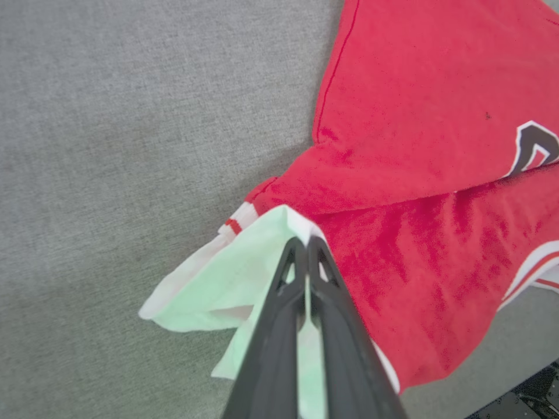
The range from the camera to the spot at column 49, row 73 is 16.0 cm.
The depth of the spot at column 558, row 48 is 25.4 cm.
Seen from the camera, the spot at column 230, row 56 lies at a depth of 17.7 cm.
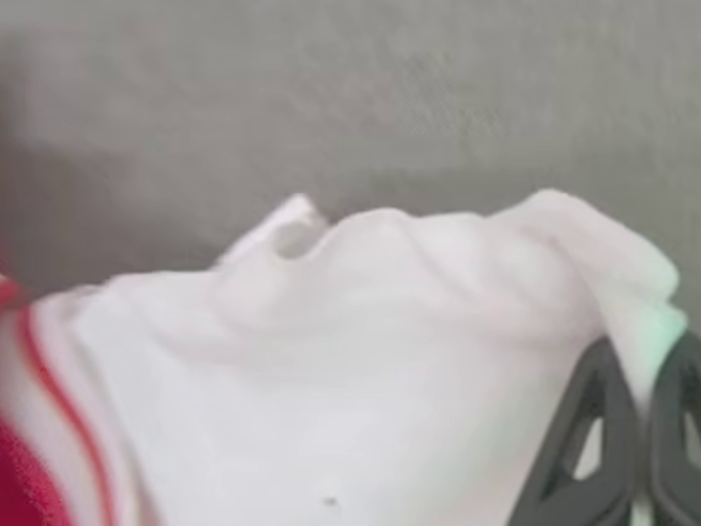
The range from the camera to the spot at column 691, row 247 is 17.3 cm.
The depth of the spot at column 390, row 158 is 21.0 cm.
Seen from the camera, the spot at column 258, row 194 lies at a depth of 22.4 cm.
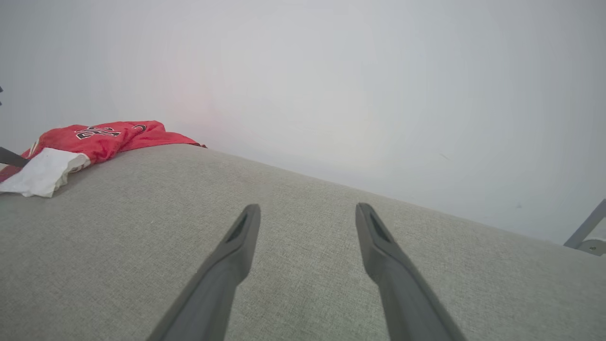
The range from the camera to the spot at column 445, row 202 is 46.2 cm.
The depth of the spot at column 307, row 274 is 21.1 cm.
Seen from the camera, the spot at column 485, row 131 lies at a depth of 37.3 cm.
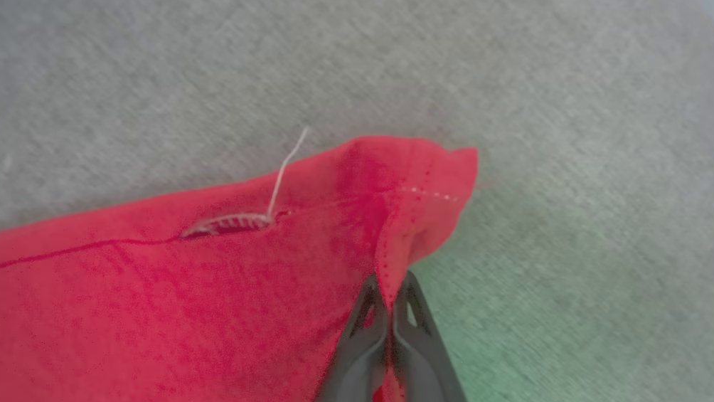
The range from the camera to the spot at column 125, row 366 is 10.2 cm.
The depth of the spot at column 658, row 257 is 12.6 cm.
Seen from the camera, the spot at column 665, row 299 lies at a depth of 12.5 cm.
